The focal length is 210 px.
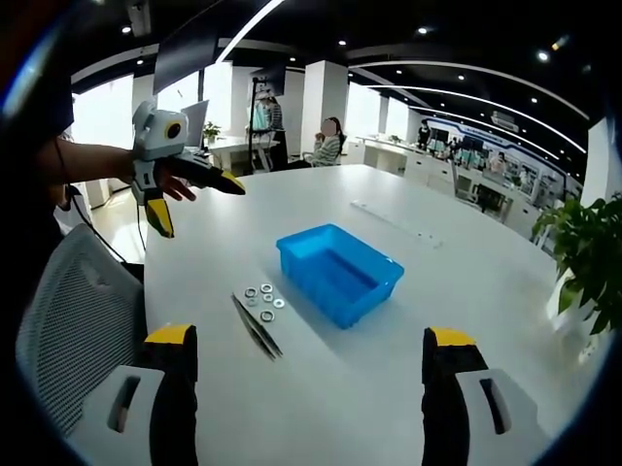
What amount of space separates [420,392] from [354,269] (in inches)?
9.02

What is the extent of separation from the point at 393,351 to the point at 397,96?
6.680 meters

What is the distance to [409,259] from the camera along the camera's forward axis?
1.270 feet

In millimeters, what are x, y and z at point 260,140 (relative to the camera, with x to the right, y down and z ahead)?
(-587, -1118, 2121)

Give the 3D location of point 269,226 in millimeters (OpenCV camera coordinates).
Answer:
(-97, -25, 464)

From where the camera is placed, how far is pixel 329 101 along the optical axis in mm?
3691

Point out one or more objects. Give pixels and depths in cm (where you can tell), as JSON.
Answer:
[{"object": "mesh chair", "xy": [58, 321]}, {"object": "container", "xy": [340, 271], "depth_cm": 34.3}]

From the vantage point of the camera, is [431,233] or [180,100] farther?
[180,100]

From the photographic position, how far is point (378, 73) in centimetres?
363.0

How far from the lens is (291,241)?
333 millimetres

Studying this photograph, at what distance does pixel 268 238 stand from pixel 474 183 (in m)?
3.229

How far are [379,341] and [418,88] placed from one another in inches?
232.44

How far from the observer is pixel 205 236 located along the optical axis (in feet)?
1.342

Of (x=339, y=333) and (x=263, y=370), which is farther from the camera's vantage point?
(x=339, y=333)

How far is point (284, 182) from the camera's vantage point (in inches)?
30.71

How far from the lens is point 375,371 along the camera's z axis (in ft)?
0.629

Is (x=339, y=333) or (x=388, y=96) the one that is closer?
(x=339, y=333)

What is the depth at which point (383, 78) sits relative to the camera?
12.323ft
